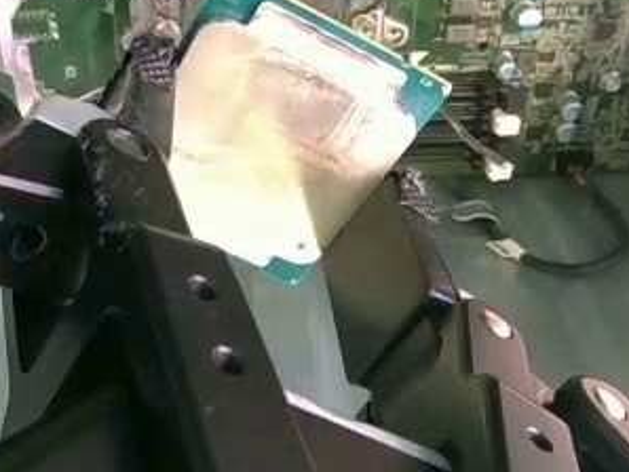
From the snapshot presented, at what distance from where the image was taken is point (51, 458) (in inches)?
2.65

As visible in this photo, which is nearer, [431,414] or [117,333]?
[117,333]

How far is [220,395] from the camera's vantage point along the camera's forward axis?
0.242 ft

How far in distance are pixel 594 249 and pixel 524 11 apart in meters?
0.088

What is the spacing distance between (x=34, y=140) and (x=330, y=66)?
0.051 m

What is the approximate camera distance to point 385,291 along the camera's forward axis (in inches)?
5.41

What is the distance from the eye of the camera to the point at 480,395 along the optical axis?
0.340ft

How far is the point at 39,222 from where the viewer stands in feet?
0.343

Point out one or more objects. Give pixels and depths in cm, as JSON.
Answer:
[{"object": "cpu", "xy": [288, 144], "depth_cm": 14.5}]

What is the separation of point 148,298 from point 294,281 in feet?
0.277

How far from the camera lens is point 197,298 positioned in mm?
85

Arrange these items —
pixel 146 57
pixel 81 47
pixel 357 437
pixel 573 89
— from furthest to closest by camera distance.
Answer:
pixel 573 89
pixel 81 47
pixel 146 57
pixel 357 437

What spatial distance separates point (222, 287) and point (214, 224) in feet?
0.219

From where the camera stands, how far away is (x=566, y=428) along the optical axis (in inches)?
4.06

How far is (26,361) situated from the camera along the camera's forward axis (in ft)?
0.332

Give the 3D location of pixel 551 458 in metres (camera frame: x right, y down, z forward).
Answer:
(0.025, 0.024, 0.095)

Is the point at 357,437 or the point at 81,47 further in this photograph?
the point at 81,47

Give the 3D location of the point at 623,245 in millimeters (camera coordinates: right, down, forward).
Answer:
(108, 3, 311)
